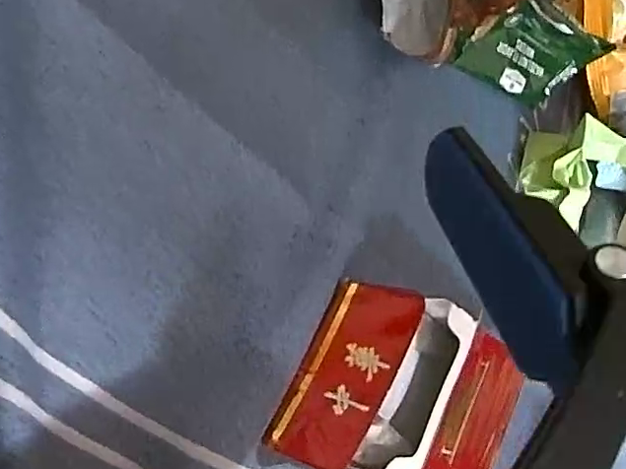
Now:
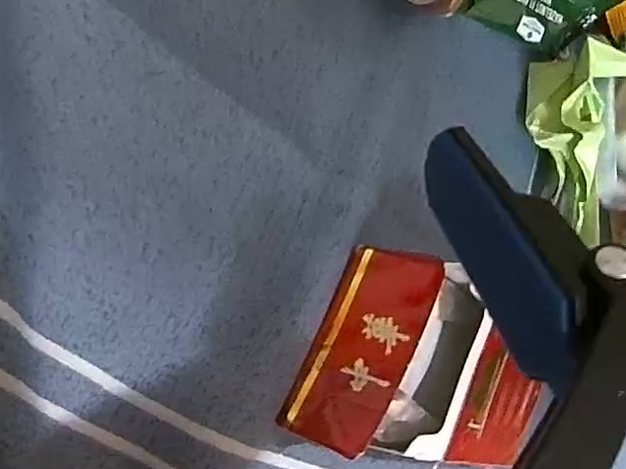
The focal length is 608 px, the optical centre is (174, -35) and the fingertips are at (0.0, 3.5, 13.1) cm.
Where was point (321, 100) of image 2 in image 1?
[315, 140]
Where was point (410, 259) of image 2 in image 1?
[393, 293]
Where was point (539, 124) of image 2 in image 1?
[531, 179]
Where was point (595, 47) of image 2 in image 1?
[590, 127]
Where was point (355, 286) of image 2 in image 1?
[340, 316]
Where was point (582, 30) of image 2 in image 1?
[562, 85]
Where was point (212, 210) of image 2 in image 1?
[210, 240]
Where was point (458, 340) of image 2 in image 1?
[433, 371]
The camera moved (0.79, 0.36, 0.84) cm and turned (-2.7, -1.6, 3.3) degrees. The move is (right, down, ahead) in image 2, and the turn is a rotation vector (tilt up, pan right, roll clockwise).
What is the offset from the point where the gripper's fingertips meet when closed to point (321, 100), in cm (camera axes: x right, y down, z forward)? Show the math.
Match in image 1: (315, 140)
Lens distortion: small
Without the rotation = (315, 140) rotated by (2.7, 1.6, -3.3) degrees = (340, 102)
Shift in x = 340 - 321 = 19 px
Pixels from centre = 340 - 174 = 166 px
Depth = (focal length * move right - pixels from centre * move ahead) / shift = (608 * 0.79 - 166 * 0.84) / 19 = (480.32 - 139.44) / 19 = 340.88 / 19 = 17.9 cm
Right of the camera ≈ 4.5 cm
Down from the camera ≈ 4.1 cm
From the fingertips = (right, down, depth) - fingertips = (4.5, 4.1, 17.9) - (0.0, 3.5, 13.1) = (4.5, 0.6, 4.8) cm
Between the fingers? no
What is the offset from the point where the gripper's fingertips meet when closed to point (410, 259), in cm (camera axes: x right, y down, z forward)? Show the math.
Match in image 1: (393, 293)
Lens distortion: too large to triangulate
Estimated depth ≈ 13.9 cm
Right of the camera ≈ 6.3 cm
Down from the camera ≈ 7.8 cm
From the fingertips = (right, down, depth) - fingertips = (6.3, 7.8, 13.9) - (0.0, 3.5, 13.1) = (6.3, 4.3, 0.8) cm
Between the fingers? no
